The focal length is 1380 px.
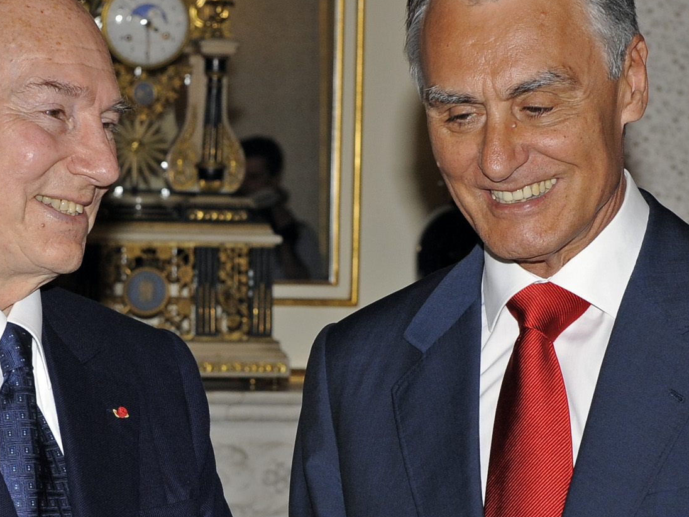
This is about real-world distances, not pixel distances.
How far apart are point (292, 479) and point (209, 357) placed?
1.73 m

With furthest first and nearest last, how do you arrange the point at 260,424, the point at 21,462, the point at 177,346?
1. the point at 260,424
2. the point at 177,346
3. the point at 21,462

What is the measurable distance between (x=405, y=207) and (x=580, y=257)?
2414mm

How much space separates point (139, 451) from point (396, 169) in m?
2.45

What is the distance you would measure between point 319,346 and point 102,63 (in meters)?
0.48

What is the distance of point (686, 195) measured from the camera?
421 centimetres

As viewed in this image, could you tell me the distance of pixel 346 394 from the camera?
181 centimetres

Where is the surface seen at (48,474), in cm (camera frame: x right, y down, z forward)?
(-34, 25, 157)

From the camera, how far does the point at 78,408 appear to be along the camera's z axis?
166 cm

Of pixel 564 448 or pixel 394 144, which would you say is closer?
pixel 564 448

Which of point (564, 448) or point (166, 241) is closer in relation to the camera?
point (564, 448)

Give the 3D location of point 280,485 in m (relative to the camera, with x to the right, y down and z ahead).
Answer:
(-0.16, 0.58, 3.54)

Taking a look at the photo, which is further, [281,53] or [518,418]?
[281,53]

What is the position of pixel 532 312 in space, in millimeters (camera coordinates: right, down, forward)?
(226, 66, 1688)

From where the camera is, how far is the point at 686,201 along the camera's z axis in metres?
4.21

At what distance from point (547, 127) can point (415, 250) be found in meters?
2.48

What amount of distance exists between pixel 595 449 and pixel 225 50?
231cm

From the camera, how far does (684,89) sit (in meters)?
4.19

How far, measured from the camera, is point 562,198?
1.63m

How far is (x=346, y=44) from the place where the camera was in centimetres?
404

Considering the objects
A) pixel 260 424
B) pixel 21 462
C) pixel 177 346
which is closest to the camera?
pixel 21 462

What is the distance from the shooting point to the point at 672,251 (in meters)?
1.69

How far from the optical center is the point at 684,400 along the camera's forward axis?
1584mm
